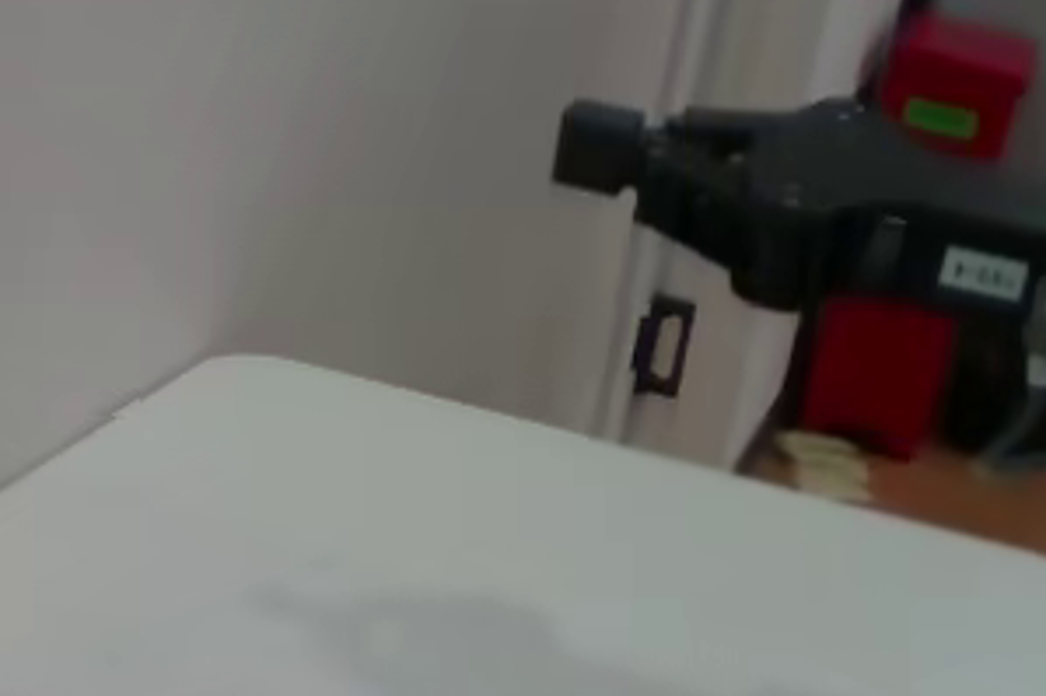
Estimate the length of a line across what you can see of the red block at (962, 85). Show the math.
True size ≈ 17.8 cm
Opposite edges: (887, 57), (1018, 107)
Size in the image = √((1018 − 887)² + (107 − 57)²) = 140 px
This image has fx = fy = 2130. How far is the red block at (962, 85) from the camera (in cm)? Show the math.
Distance from the camera = focal length × true size ÷ size in the image = 2130 × 17.8 ÷ 140 = 270.8 cm
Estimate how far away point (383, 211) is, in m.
0.96
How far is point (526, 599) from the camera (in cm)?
64.5
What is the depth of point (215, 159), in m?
0.76
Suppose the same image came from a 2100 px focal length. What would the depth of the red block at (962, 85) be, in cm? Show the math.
Distance from the camera = focal length × true size ÷ size in the image = 2100 × 17.8 ÷ 140 = 267.0 cm
